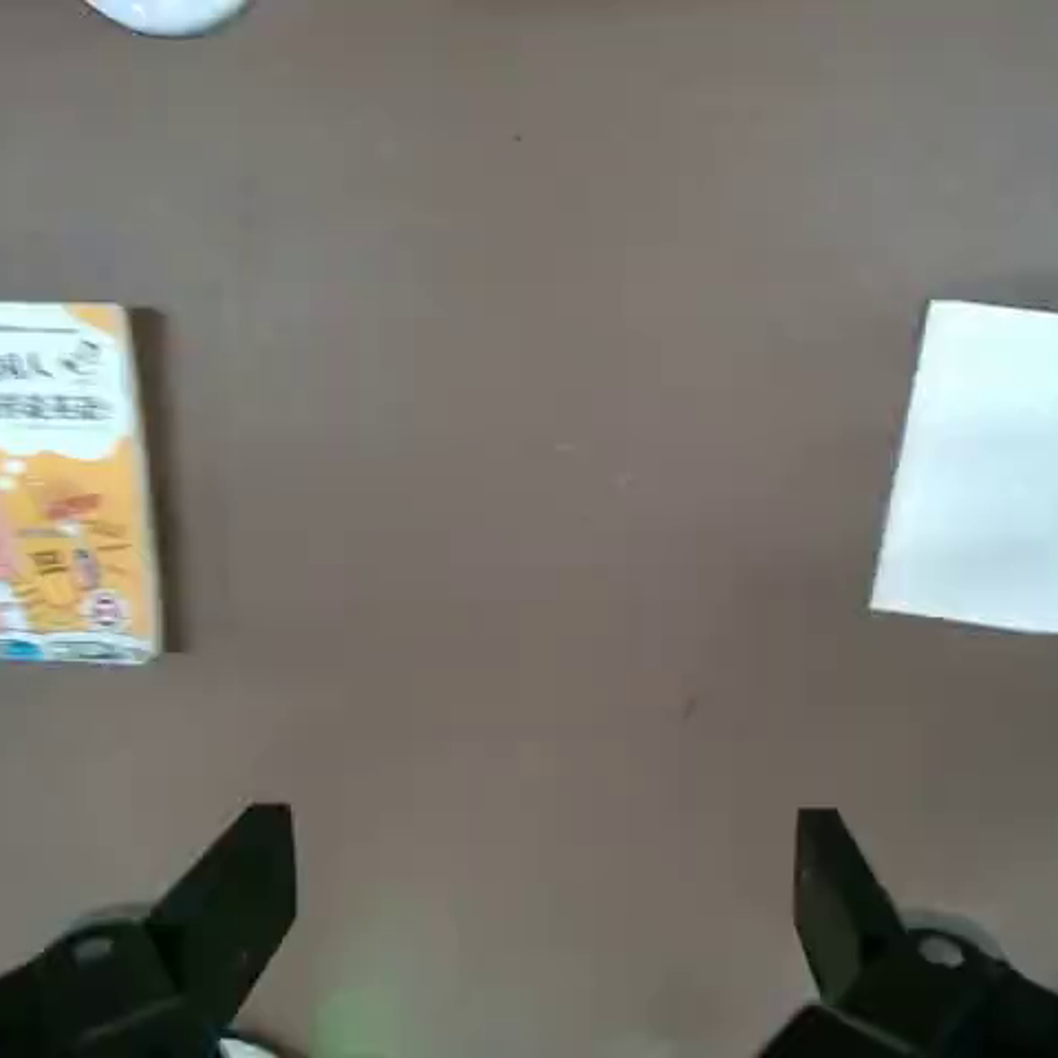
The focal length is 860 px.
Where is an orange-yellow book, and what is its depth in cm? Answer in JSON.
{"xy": [20, 538], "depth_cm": 55.2}
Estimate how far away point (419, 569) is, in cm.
58.6
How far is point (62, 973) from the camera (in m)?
0.092
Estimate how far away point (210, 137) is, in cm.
52.2
